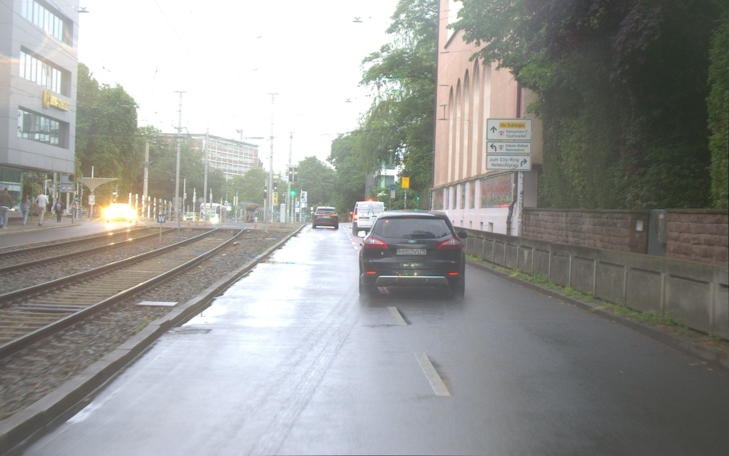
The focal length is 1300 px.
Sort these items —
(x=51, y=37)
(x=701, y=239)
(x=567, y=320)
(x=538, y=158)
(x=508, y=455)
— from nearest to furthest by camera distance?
(x=508, y=455)
(x=567, y=320)
(x=701, y=239)
(x=538, y=158)
(x=51, y=37)

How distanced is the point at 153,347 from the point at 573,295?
32.1ft

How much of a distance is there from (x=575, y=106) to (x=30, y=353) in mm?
25811

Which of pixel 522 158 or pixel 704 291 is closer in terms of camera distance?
pixel 704 291

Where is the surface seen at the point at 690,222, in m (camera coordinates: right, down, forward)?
(5.78, -0.01, 22.89)

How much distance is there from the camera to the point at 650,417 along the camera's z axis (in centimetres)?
967

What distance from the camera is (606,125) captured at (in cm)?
3190

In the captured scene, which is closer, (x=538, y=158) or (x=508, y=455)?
(x=508, y=455)

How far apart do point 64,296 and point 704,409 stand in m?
12.3

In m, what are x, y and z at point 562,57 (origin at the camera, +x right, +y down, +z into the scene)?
(4.53, -3.72, 29.40)

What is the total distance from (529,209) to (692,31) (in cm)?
1733

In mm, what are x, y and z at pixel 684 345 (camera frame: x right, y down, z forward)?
(3530, 1328, 14241)

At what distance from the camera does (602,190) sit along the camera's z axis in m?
32.9

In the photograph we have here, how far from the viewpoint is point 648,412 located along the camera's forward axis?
9.95 meters

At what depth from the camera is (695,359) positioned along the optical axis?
525 inches

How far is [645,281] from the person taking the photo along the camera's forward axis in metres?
17.9

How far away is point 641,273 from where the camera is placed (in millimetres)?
17944

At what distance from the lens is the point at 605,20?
26783mm

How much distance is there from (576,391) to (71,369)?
14.3ft

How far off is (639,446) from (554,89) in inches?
1053

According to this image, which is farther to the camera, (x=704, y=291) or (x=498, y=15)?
(x=498, y=15)

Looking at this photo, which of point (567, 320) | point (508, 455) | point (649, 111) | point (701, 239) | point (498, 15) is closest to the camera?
point (508, 455)

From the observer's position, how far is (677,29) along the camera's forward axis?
28060 millimetres
